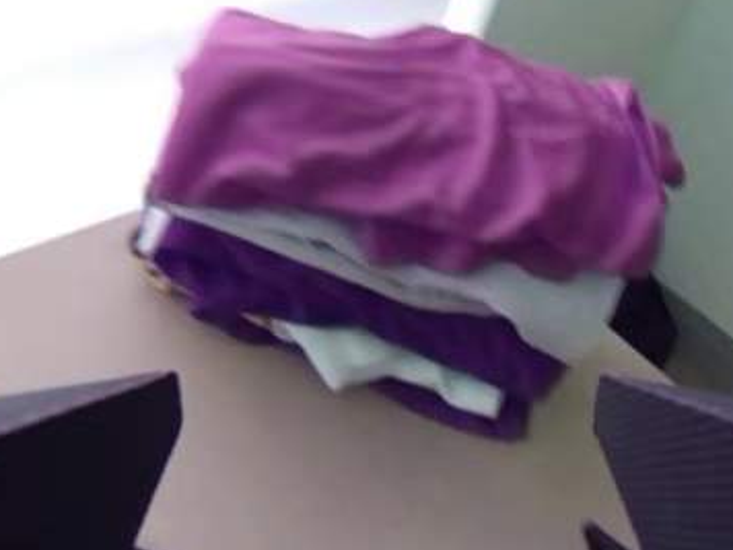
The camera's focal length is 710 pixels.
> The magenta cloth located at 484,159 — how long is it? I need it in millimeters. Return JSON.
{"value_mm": 309}
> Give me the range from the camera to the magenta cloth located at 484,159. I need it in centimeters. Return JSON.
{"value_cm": 41.7}
